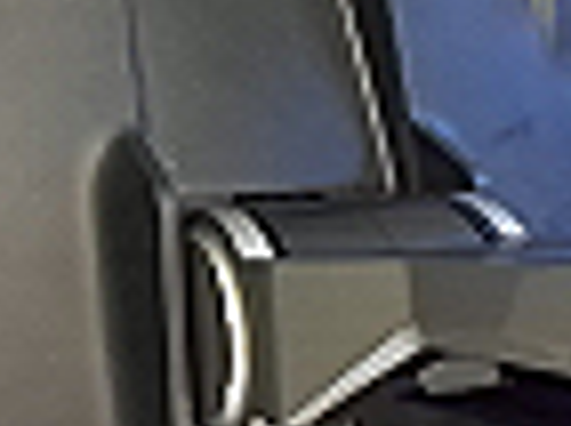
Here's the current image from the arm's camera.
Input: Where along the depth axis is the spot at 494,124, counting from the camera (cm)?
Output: 55.4 cm
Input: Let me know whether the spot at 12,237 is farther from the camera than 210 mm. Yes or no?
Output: Yes
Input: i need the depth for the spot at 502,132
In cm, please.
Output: 55.7 cm
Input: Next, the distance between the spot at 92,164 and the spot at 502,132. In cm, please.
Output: 30.4 cm
